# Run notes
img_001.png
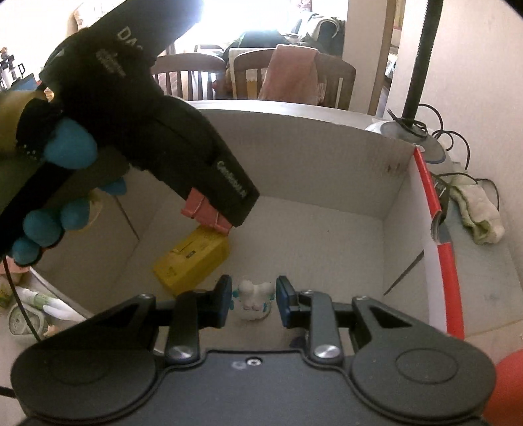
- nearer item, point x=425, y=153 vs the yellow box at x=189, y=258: the yellow box at x=189, y=258
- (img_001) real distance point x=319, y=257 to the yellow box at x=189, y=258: 12.7 cm
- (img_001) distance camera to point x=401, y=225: 21.5 cm
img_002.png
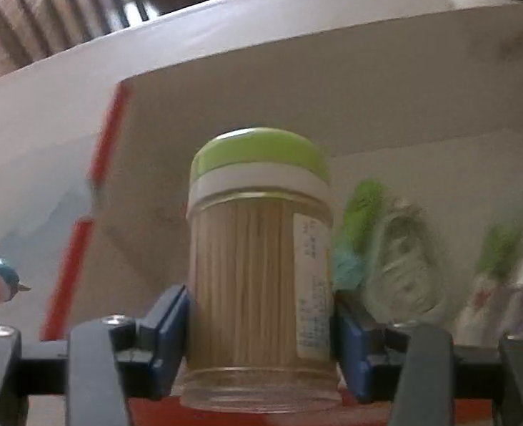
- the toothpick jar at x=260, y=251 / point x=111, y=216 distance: 19.6 cm
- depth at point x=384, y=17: 47.9 cm
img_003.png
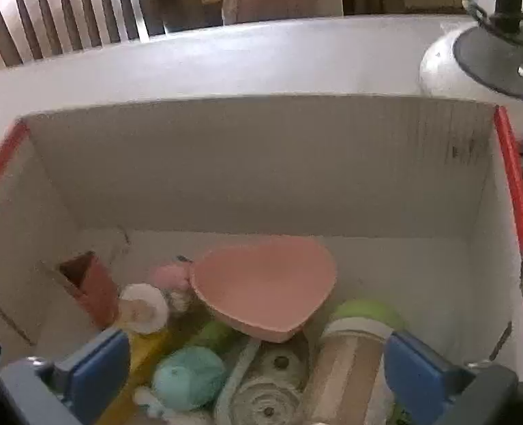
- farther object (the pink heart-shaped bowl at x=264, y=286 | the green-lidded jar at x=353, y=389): the pink heart-shaped bowl
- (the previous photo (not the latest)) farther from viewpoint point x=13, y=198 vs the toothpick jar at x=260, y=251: point x=13, y=198
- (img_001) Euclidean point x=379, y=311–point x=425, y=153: 36.6 cm
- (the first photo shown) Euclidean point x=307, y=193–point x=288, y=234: 5.5 cm
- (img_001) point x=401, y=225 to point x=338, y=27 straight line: 183.8 cm
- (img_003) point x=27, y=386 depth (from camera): 7.8 cm
